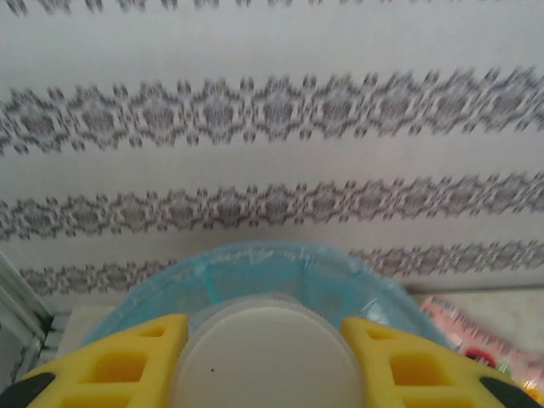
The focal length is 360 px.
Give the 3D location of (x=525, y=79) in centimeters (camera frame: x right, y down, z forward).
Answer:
(25.1, -12.3, 36.1)

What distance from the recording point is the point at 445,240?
53.1 centimetres

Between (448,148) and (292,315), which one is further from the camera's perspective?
(448,148)

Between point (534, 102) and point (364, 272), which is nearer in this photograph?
point (364, 272)

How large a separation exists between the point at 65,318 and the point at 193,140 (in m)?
0.414

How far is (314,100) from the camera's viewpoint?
0.360 metres

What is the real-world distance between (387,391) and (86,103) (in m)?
0.365

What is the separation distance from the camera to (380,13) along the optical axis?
0.308 m

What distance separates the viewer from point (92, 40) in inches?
11.94

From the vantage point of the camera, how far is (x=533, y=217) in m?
0.509

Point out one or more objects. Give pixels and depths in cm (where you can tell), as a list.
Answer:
- blue liner (342, 275): 28.9 cm
- clear bottle (264, 386)

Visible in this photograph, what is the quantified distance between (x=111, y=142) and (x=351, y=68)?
252mm

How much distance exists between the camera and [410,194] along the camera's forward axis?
46.0 centimetres

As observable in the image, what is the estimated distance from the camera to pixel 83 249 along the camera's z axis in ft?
1.592

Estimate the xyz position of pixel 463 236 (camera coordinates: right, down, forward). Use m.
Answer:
(0.276, 0.047, 0.527)

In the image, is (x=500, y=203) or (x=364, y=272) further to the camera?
(x=500, y=203)

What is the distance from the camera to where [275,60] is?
0.329 m

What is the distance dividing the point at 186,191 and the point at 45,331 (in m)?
0.374
